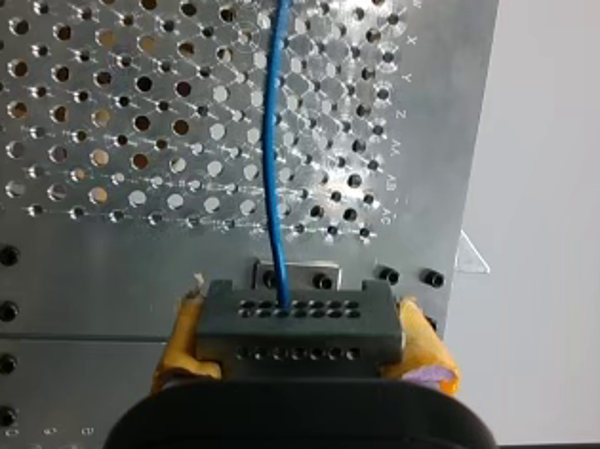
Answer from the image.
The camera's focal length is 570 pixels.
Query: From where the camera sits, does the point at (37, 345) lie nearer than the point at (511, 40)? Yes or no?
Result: Yes
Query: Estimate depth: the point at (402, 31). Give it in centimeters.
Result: 32.4 cm
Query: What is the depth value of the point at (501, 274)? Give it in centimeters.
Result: 39.4 cm
